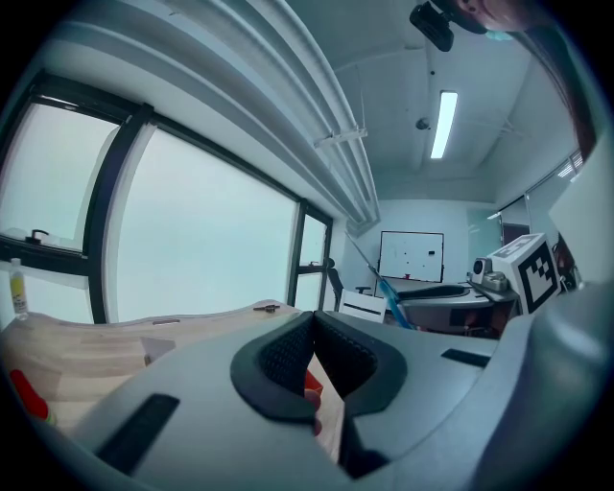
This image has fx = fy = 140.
**nearer the camera? the surface at (247, 198) or the surface at (246, 323)**
the surface at (246, 323)

**Depth check: which is nearer the camera, the surface at (294, 261) or the surface at (318, 164)?**
the surface at (318, 164)

**Quick one: depth of the surface at (335, 167)? Measure in meters.**
1.30 m

**Need depth of the surface at (245, 120) from the camera. Measure in meters.**
0.67 m

**What is the Euclidean distance between the surface at (335, 167) and the surface at (245, 120)? Measure in meters.**
0.90 m

**How far does the surface at (408, 201) lie from the point of view of this shot? Measure in meters.**
2.69 m

